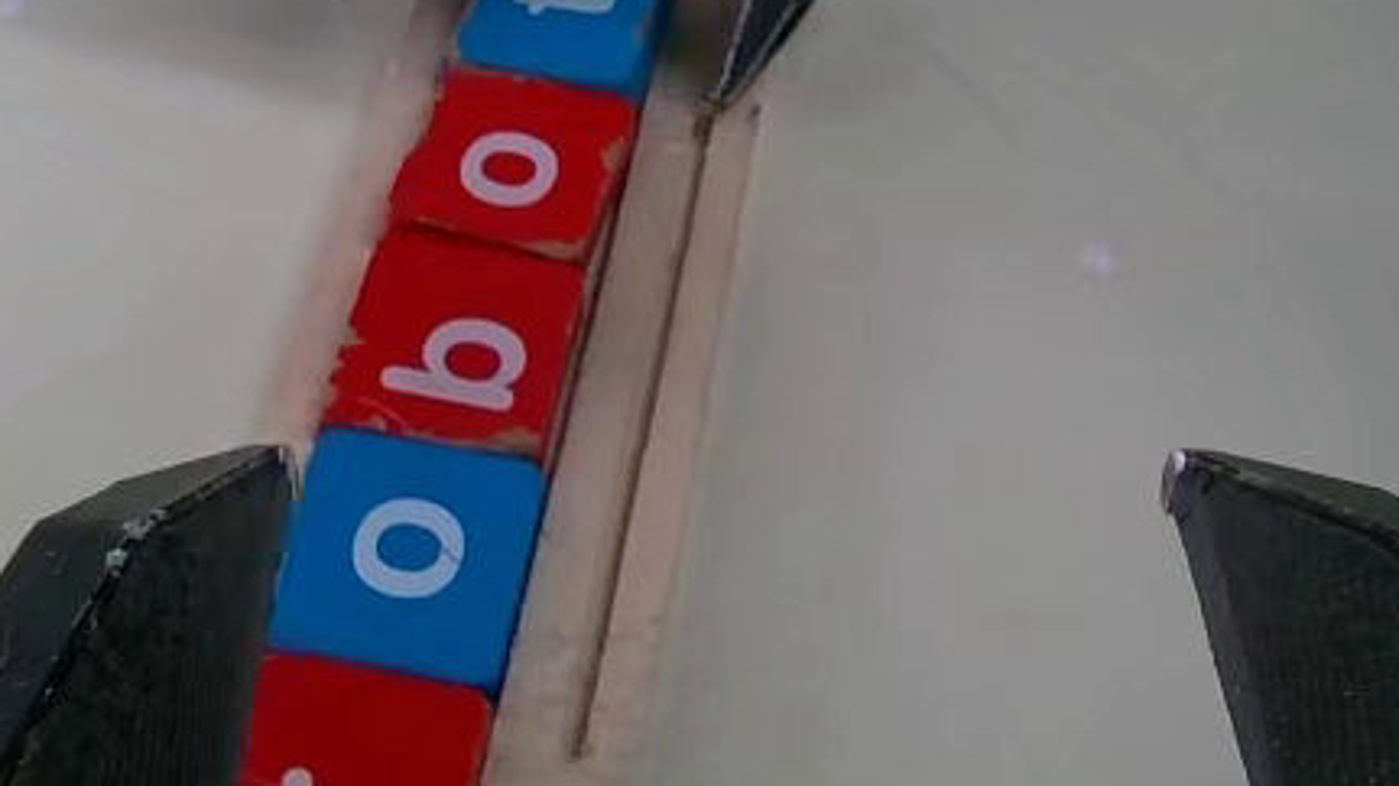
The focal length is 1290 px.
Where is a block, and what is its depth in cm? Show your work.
Position in the image: (410, 544)
Edge pixels: (384, 668), (432, 443)
Span in pixels = √((432 - 384)² + (668 - 443)²) = 230 px
Physical span ≈ 3.0 cm
Distance from the camera = focal length × physical span / span in pixels = 1290 × 3.0 / 230 = 16.8 cm
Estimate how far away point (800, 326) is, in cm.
19.4
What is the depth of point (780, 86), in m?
0.215
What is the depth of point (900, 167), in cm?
20.8
